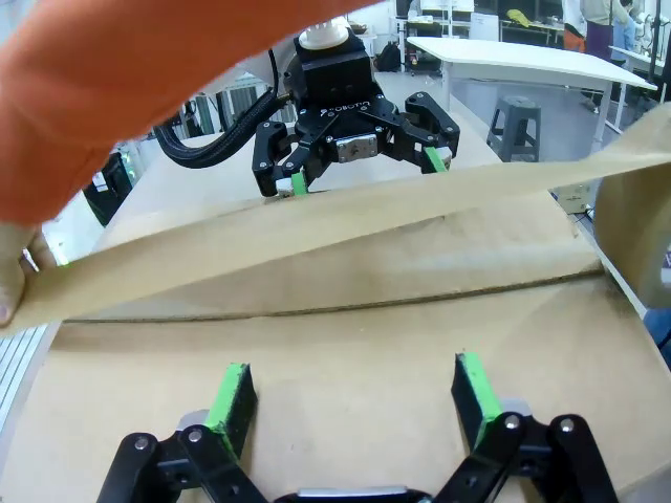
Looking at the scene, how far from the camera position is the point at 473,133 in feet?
1.996

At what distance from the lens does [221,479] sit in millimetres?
81

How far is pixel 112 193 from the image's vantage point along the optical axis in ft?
5.563

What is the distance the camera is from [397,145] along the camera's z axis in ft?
0.860

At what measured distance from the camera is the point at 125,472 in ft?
0.259

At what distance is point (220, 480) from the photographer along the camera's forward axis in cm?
8.2

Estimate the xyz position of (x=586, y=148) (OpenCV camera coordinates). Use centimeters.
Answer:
(195.4, -87.3, 240.7)

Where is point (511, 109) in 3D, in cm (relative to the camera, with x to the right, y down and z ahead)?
(111.1, -95.7, 209.4)

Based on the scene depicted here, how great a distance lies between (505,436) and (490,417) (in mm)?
10

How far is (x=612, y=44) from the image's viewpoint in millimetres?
2511

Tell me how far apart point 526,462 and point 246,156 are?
601 mm

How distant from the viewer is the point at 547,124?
9.013ft

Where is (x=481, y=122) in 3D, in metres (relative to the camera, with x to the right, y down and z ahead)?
(1.171, -1.110, 2.748)

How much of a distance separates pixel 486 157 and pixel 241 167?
0.384 metres

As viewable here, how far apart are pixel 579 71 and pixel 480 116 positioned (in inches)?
68.16

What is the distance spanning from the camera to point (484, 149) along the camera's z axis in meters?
0.561

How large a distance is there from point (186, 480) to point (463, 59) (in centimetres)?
140.5
